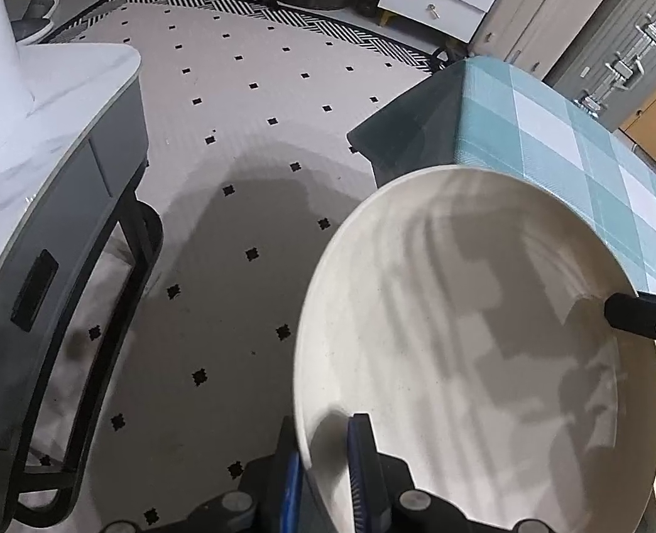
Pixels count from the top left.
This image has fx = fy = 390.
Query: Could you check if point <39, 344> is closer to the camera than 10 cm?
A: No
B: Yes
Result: A
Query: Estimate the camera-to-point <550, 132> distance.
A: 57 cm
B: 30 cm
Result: B
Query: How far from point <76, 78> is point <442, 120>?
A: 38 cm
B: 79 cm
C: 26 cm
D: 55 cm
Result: A
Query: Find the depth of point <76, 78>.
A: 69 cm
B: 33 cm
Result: B
